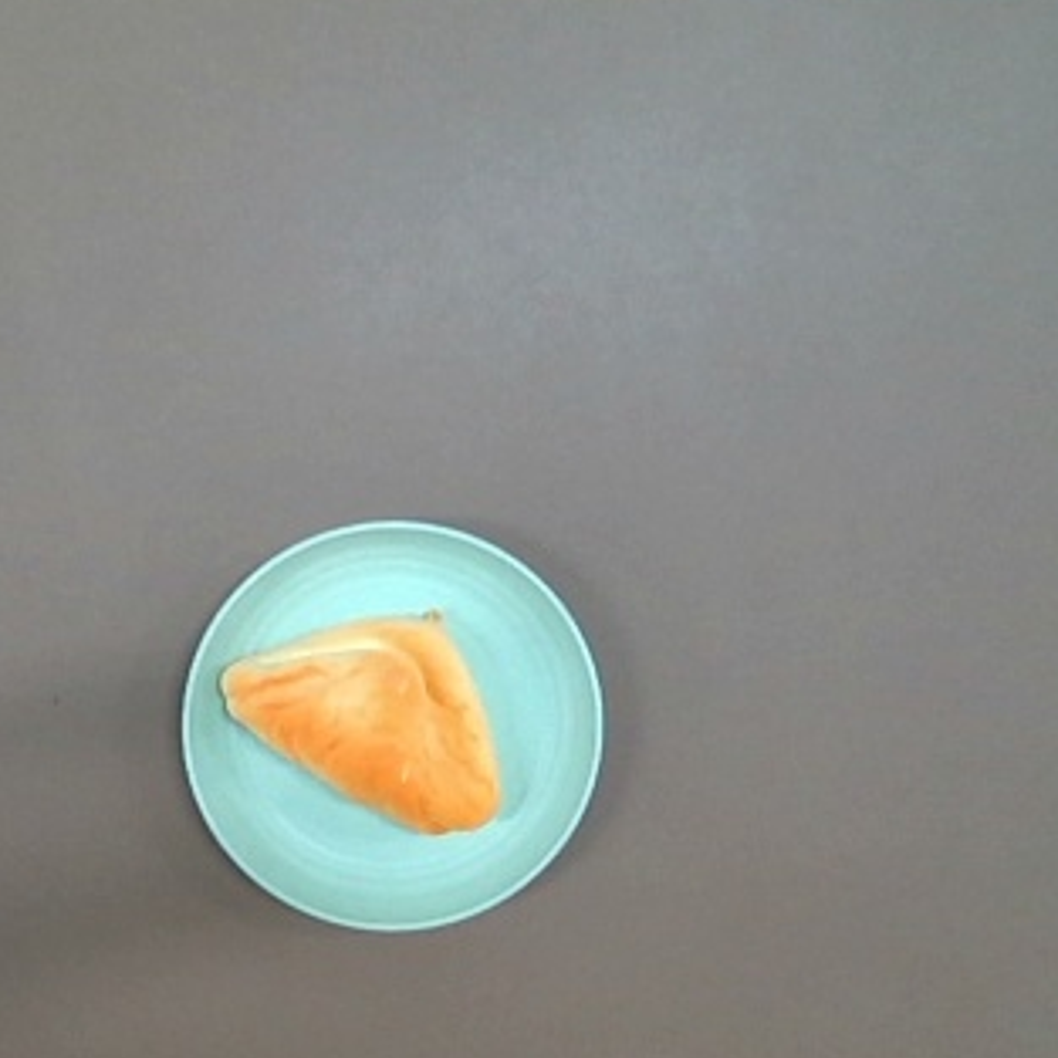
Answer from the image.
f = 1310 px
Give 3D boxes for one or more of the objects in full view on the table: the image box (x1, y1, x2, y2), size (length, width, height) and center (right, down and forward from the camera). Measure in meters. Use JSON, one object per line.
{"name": "light green plate", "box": [183, 521, 605, 930], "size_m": [0.196, 0.195, 0.018], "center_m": [-0.065, 0.096, 0.623]}

